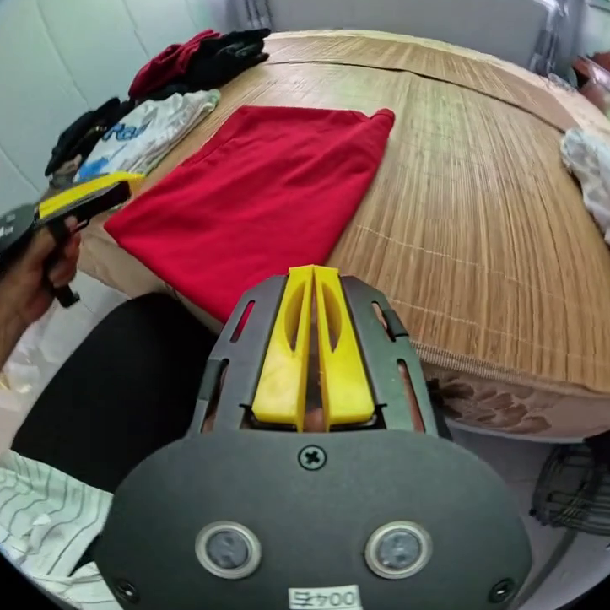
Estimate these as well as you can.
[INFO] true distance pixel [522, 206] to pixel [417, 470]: 15.5 inches
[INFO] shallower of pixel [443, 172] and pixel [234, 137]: Pixel [443, 172]
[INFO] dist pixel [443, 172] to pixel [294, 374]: 13.8 inches
